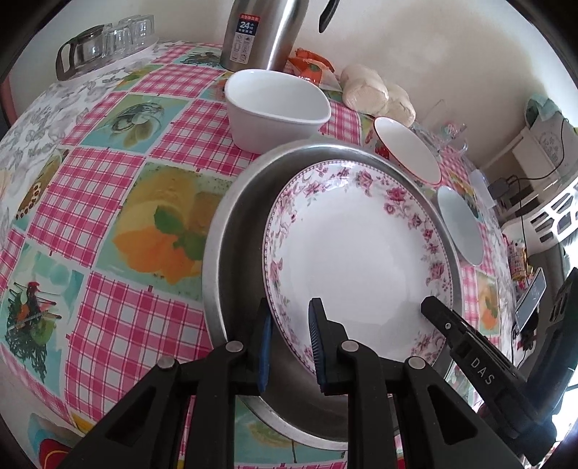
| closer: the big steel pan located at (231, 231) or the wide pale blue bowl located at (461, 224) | the big steel pan |
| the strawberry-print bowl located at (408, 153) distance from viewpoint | 258 mm |
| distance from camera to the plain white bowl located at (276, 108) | 241 mm |
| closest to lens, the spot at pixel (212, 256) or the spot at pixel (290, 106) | the spot at pixel (212, 256) |
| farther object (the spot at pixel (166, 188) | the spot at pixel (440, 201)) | the spot at pixel (440, 201) |
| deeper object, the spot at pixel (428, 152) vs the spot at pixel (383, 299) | the spot at pixel (428, 152) |
